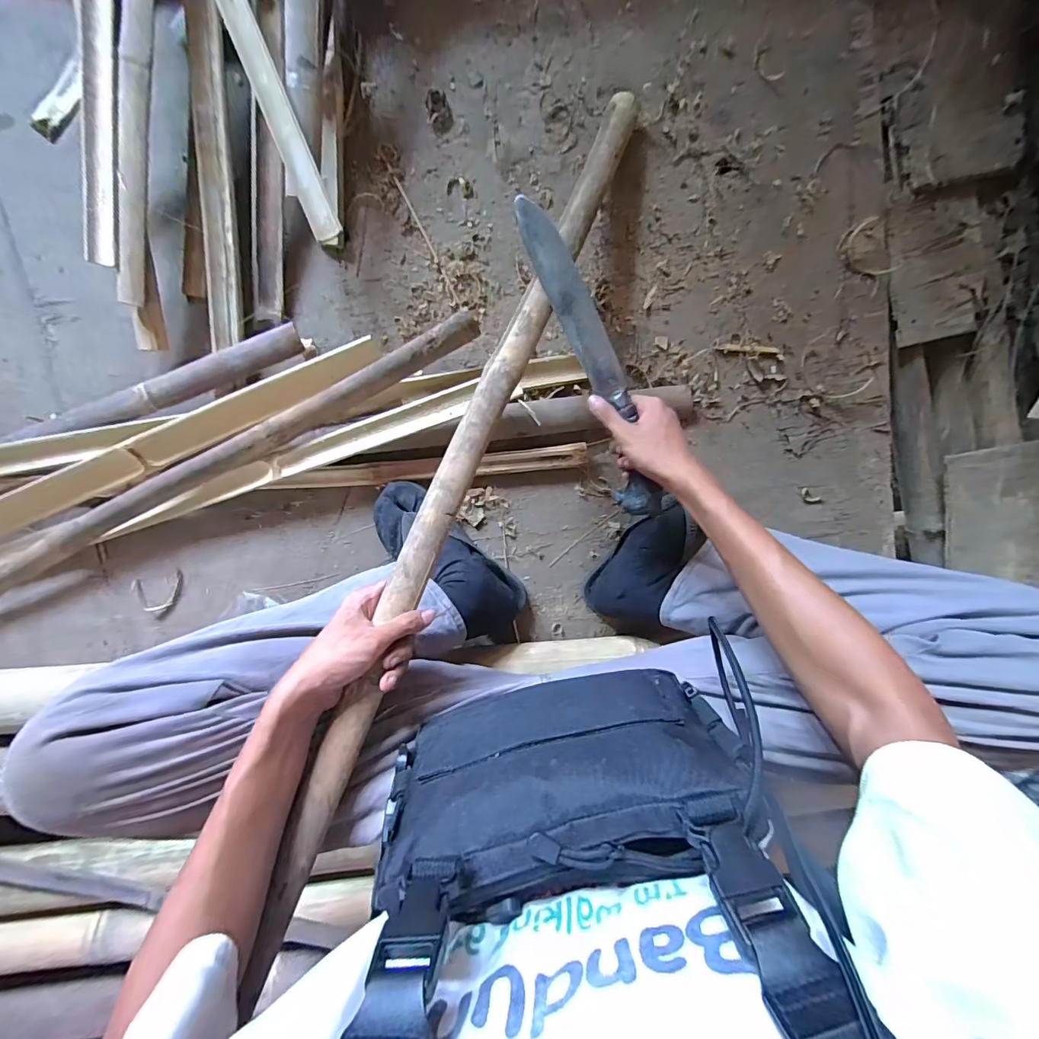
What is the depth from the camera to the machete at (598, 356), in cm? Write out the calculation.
Opposite edges: (535, 203), (650, 515)
True span across the line of sight ~ 35.1 cm
Span in pixels = sqrt((650 - 535)**2 + (515 - 203)**2) = 333 px
Focal length ~ 460 px
Distance from the camera = focal length * true span / span in pixels = 460 * 35.1 / 333 = 48.5 cm
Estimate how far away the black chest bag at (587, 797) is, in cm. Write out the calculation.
Opposite edges: (383, 836), (751, 759)
True span across the line of sight ~ 26.2 cm
Span in pixels = sqrt((751 - 383)**2 + (836 - 759)**2) = 376 px
Distance from the camera = focal length * true span / span in pixels = 460 * 26.2 / 376 = 32.1 cm
